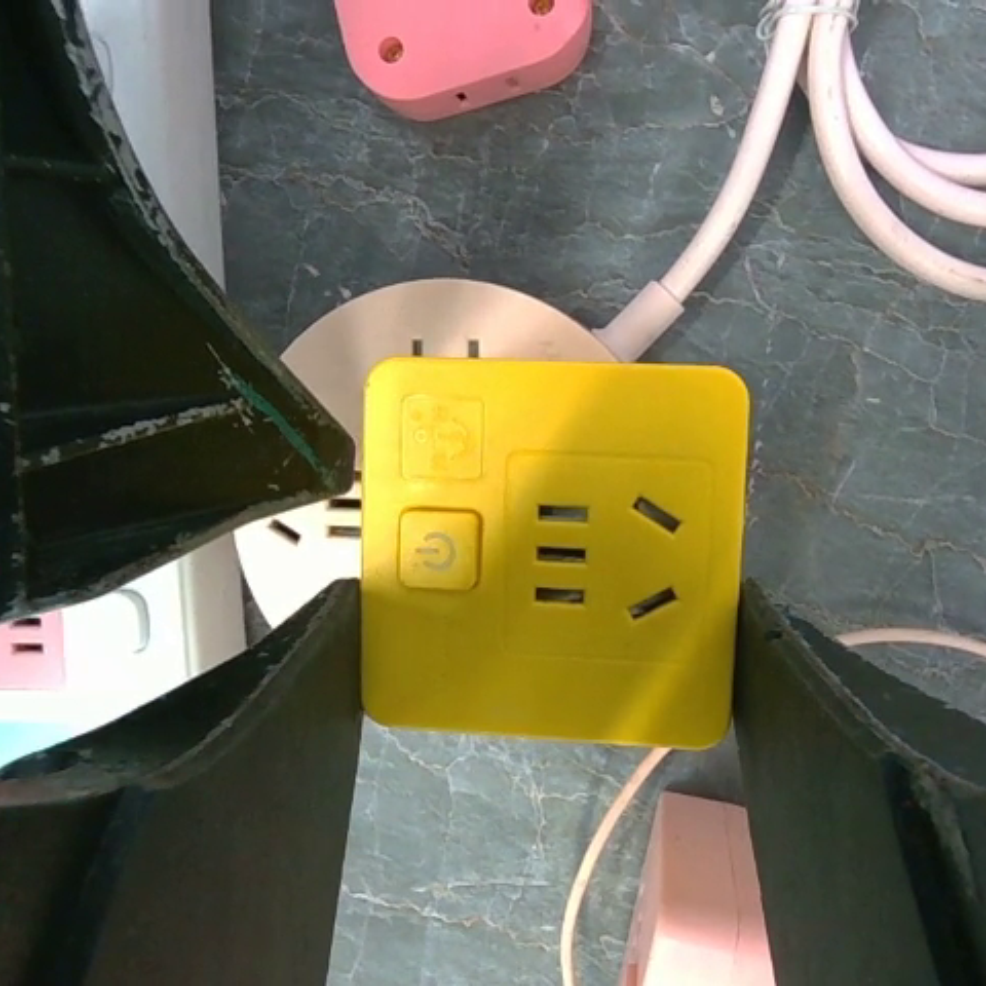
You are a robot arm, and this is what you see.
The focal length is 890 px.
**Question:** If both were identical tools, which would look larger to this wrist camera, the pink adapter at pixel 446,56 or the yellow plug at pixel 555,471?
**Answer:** the yellow plug

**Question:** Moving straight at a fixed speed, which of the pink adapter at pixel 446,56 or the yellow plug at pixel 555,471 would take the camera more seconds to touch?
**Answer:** the pink adapter

